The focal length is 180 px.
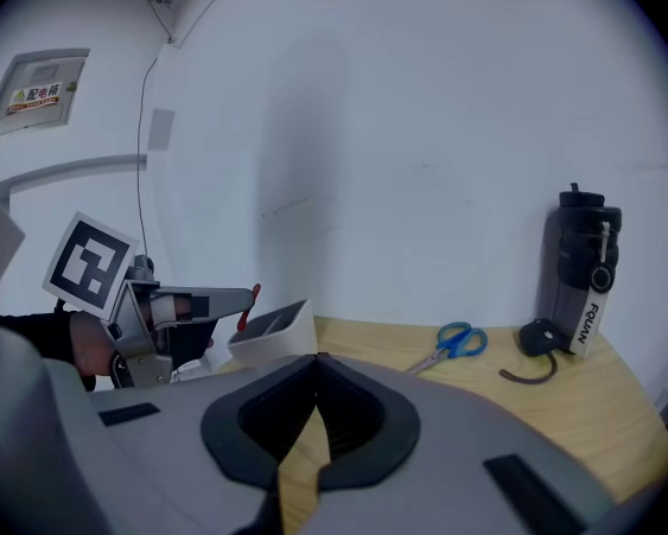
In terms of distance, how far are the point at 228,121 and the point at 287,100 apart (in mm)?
206

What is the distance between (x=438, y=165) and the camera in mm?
211

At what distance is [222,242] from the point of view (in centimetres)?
48.4

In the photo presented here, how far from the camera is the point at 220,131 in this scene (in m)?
0.362

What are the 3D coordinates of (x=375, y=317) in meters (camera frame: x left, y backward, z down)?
(-0.078, -0.327, 0.093)

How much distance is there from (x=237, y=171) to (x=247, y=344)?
0.396 m

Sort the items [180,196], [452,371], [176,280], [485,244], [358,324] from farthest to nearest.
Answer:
[176,280] → [180,196] → [358,324] → [485,244] → [452,371]

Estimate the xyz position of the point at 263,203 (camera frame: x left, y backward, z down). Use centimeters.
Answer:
(15.3, -36.4, -14.2)

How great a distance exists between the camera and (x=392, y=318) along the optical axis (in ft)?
1.025

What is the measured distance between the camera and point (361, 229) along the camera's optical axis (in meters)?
0.290

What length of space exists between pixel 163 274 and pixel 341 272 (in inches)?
31.84

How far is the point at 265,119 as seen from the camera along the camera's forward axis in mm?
298

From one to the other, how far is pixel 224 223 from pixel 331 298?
372mm

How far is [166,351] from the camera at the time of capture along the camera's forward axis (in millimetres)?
130

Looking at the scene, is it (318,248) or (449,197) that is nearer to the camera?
(449,197)

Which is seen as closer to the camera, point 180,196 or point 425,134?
point 425,134

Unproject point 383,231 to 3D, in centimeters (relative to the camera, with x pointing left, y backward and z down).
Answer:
(-7.8, -27.4, -5.5)

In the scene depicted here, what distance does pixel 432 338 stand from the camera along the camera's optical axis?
253 millimetres

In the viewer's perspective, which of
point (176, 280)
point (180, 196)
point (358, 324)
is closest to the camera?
point (358, 324)

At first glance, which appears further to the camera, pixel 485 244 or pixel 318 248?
pixel 318 248

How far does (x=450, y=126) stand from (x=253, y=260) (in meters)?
0.477

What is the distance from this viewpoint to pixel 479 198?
0.654 feet

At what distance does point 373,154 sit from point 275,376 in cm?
29.2
